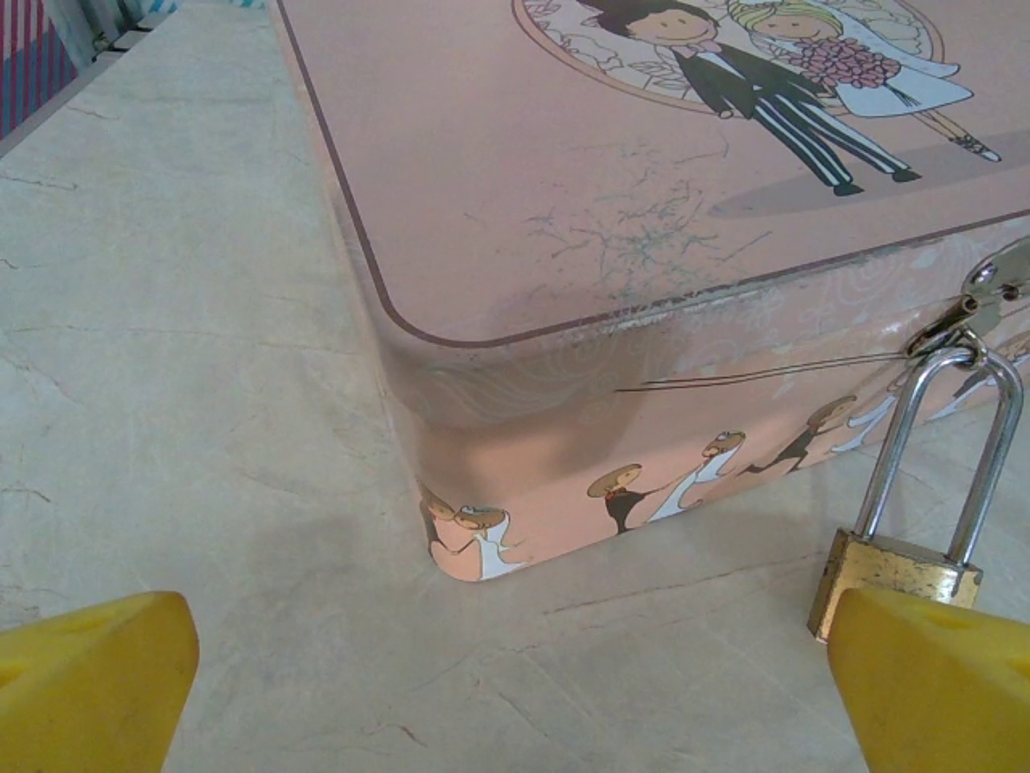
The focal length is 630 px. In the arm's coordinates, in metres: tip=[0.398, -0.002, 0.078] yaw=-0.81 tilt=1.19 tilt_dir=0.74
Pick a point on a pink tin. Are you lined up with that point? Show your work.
Pink tin: at (644, 242)
Going straight down, the gripper lands at: (495, 732)
Error right in the image ≈ 0.022 m
Error up in the image ≈ 0.056 m
Image right, in the arm's axes = (cos(yaw), sin(yaw)) = (cos(-0.81), sin(-0.81)) = (0.689, -0.724)
Image up, in the arm's axes = (-sin(yaw), cos(yaw)) = (0.724, 0.689)
Move = error right · image right + error up · image up = 0.022 · (0.689, -0.724) + 0.056 · (0.724, 0.689) = (0.056, 0.023) m
Target = tip + move = (0.398, -0.002) + (0.056, 0.023) = (0.454, 0.021) m
Distance to move = √(0.056² + 0.023²) = 0.061 m
Lined up (within 0.02 m)? 0.061 ≥ 0.02, so no
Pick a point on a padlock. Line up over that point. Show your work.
Padlock: at (895, 567)
Going straight down, the gripper lands at: (495, 732)
Error right in the image ≈ 0.087 m
Error up in the image ≈ 0.028 m
Image right, in the arm's axes = (cos(yaw), sin(yaw)) = (cos(-0.81), sin(-0.81)) = (0.689, -0.724)
Image up, in the arm's axes = (-sin(yaw), cos(yaw)) = (0.724, 0.689)
Move = error right · image right + error up · image up = 0.087 · (0.689, -0.724) + 0.028 · (0.724, 0.689) = (0.080, -0.044) m
Target = tip + move = (0.398, -0.002) + (0.080, -0.044) = (0.478, -0.046) m
Distance to move = √(0.080² + (-0.044)²) = 0.091 m
Lined up to begin with (within 0.02 m)? 0.091 ≥ 0.02, so no
